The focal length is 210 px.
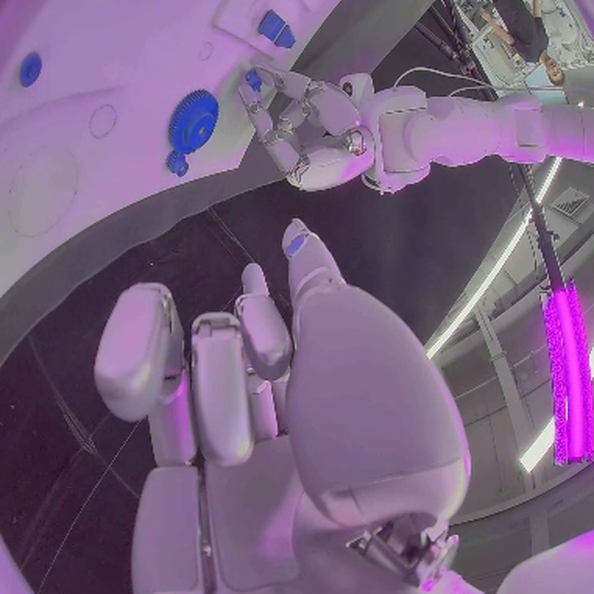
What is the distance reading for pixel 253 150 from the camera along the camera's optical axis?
36.4 centimetres

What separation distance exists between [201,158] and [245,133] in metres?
0.088

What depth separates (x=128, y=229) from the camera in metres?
0.210

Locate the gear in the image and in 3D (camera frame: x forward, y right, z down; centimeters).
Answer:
[189,119], at (16.9, -11.0, -14.2)

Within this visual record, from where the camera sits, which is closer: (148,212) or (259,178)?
(148,212)

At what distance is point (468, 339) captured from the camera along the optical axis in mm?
2153

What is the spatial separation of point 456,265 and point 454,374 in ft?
6.876

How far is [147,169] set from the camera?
179 mm

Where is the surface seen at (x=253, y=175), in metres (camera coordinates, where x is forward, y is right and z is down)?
(0.449, -0.102, -0.223)

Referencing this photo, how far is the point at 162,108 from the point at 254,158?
266 mm

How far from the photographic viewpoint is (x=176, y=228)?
74.0 centimetres

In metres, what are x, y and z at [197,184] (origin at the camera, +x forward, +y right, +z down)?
(0.290, -0.155, -0.139)

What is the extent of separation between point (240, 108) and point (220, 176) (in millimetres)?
115

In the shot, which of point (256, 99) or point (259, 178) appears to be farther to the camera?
point (259, 178)

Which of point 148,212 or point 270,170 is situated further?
point 270,170

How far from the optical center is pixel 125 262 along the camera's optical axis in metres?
0.564

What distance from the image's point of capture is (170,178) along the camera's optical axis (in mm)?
225

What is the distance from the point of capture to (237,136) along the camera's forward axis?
0.286 meters
